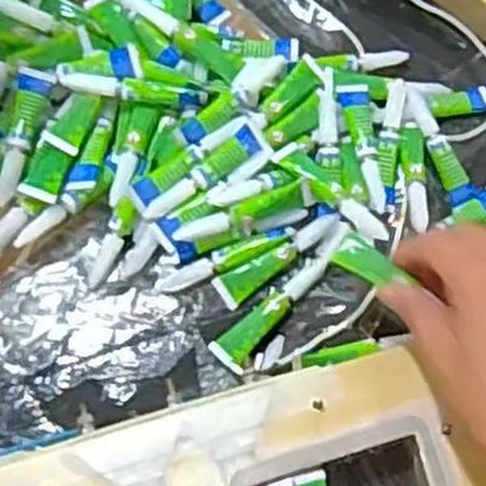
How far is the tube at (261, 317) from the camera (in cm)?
48.7
